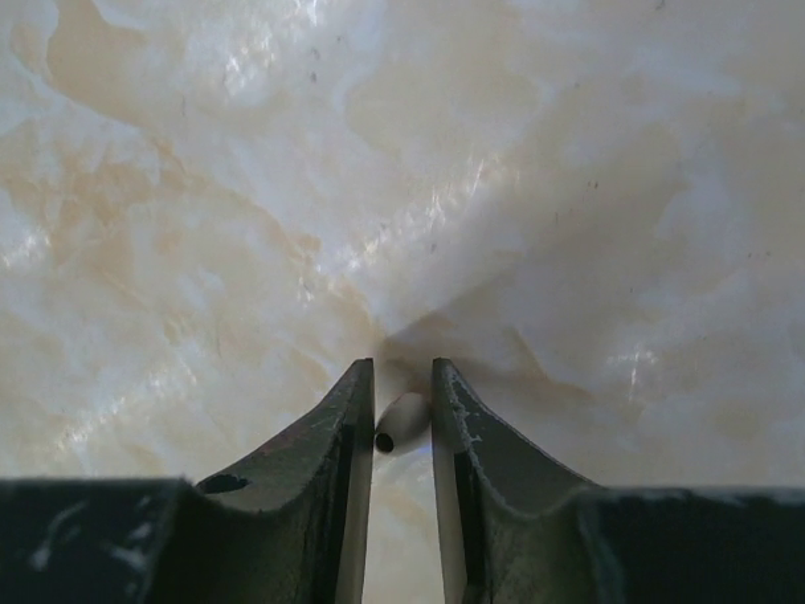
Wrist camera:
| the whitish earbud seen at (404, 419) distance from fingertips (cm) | 1.3 |
